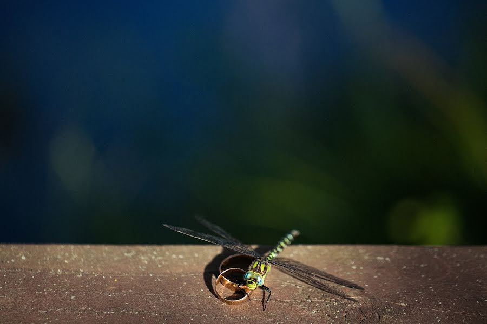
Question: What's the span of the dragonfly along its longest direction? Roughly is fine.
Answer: 109 mm

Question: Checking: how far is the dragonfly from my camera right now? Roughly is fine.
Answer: 355 mm

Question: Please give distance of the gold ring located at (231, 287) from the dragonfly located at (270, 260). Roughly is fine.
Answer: 30 mm

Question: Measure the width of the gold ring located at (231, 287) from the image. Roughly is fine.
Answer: 18 mm

